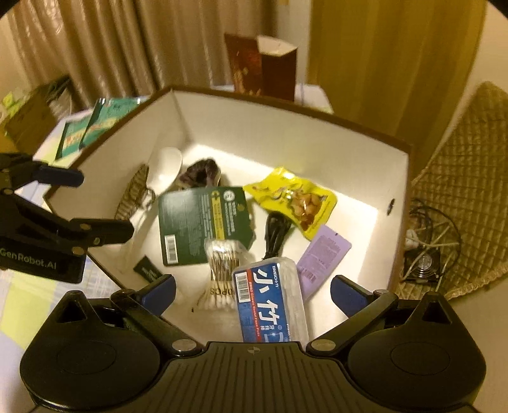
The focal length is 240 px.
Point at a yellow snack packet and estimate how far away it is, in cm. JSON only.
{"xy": [307, 204], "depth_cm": 28.8}
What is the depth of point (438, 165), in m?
0.536
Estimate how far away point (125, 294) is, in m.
0.084
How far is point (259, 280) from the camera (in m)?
0.199
